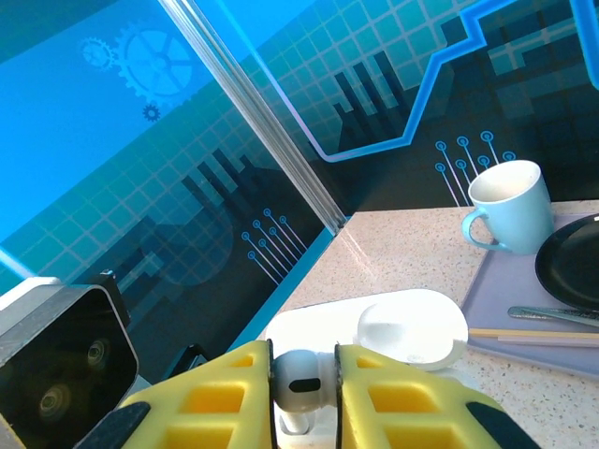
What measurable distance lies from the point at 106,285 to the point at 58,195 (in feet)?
1.822

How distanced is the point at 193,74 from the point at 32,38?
0.254 meters

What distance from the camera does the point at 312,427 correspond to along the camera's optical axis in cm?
10.1

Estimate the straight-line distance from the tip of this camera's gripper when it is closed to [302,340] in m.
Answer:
0.016

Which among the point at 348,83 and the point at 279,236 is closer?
the point at 348,83

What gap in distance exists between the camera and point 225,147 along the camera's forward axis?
2.455ft

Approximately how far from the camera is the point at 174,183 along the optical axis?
0.688 meters

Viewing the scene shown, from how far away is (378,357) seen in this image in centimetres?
8.0

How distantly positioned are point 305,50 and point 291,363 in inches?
24.50

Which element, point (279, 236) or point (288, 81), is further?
point (279, 236)

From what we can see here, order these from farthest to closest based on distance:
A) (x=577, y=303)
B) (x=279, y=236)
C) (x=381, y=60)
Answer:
(x=279, y=236) > (x=381, y=60) > (x=577, y=303)

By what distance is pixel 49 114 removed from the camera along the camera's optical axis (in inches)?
22.66

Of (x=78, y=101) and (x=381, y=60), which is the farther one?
(x=78, y=101)

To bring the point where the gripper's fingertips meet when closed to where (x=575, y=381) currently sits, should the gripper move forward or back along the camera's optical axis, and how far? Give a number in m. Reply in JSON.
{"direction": "forward", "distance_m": 0.248}

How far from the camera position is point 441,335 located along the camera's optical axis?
0.309 ft

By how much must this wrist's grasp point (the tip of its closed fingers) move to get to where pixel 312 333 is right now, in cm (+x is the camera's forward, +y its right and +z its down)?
(1.5, 0.2, -0.3)

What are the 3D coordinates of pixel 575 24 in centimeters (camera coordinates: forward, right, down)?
(37.6, 28.4, -21.1)

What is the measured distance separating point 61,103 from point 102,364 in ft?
2.039

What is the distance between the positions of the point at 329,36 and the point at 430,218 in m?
0.351

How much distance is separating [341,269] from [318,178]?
0.795 feet

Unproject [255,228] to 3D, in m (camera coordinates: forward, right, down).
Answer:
(0.787, -0.096, 0.001)

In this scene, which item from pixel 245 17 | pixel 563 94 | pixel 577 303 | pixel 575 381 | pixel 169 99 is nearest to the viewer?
pixel 575 381

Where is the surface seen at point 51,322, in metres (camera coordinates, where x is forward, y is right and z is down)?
(0.098, -0.067, 0.025)

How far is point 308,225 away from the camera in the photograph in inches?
34.30

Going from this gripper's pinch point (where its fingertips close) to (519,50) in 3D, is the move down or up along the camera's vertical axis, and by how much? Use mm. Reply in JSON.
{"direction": "up", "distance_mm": 241}

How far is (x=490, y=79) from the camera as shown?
1.519 ft

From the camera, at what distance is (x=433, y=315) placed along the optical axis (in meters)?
0.095
